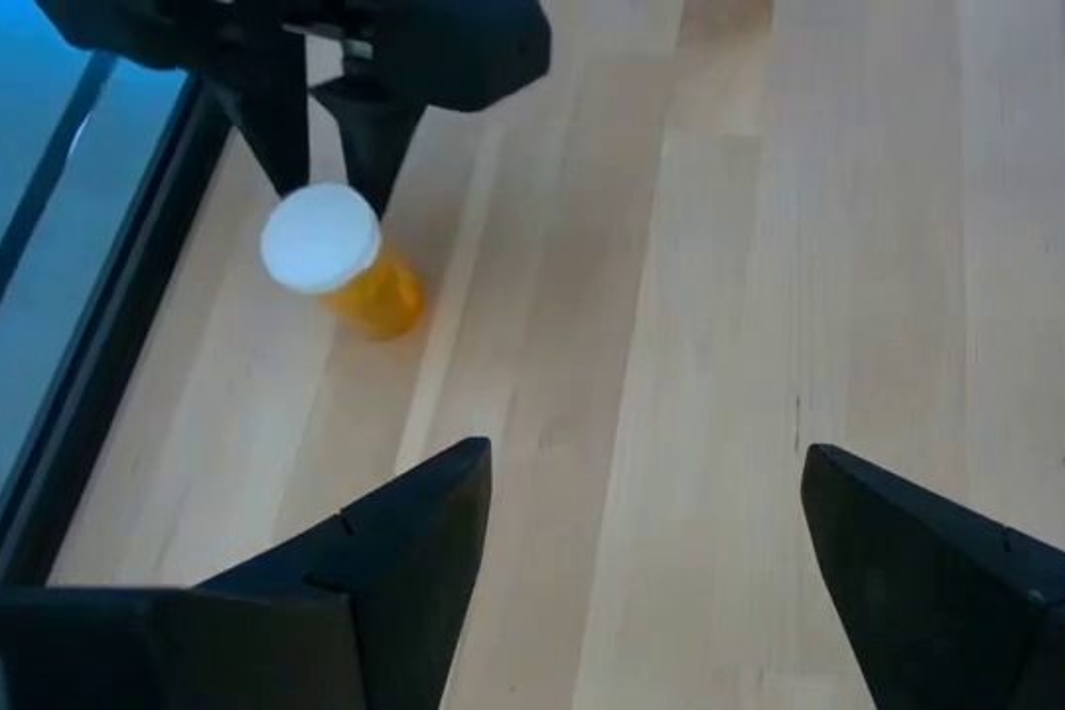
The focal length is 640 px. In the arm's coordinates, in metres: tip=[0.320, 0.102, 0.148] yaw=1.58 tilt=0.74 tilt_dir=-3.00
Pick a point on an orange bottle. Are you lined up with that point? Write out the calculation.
Orange bottle: pixel (340, 261)
Where the gripper would land if lowered vertically: (666, 557)
Gap right in the picture ≈ -0.117 m
Gap up in the picture ≈ 0.102 m
Picture right, in the arm's axes = (cos(yaw), sin(yaw)) = (cos(1.58), sin(1.58)) = (-0.009, 1.000)
Picture up, in the arm's axes = (-sin(yaw), cos(yaw)) = (-1.000, -0.009)
Move = gap right · picture right + gap up · picture up = -0.117 · (-0.009, 1.000) + 0.102 · (-1.000, -0.009) = (-0.101, -0.118) m
Goal = tip + move = (0.320, 0.102) + (-0.101, -0.118) = (0.219, -0.016) m
Length of the move = √((-0.101)² + (-0.118)²) = 0.155 m
Lined up (within 0.02 m)? 0.155 ≥ 0.02, so no
